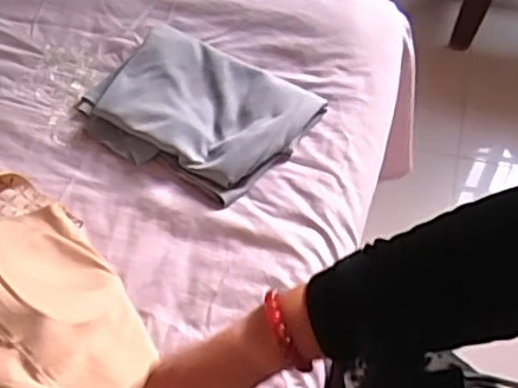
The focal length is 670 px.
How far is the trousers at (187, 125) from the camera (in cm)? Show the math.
Edges: (109, 74), (286, 159)
Actual size ≈ 23.6 cm
Size in the image = √((286 - 109)² + (159 - 74)²) = 196 px
Distance from the camera = focal length × actual size / size in the image = 670 × 23.6 / 196 = 80.7 cm
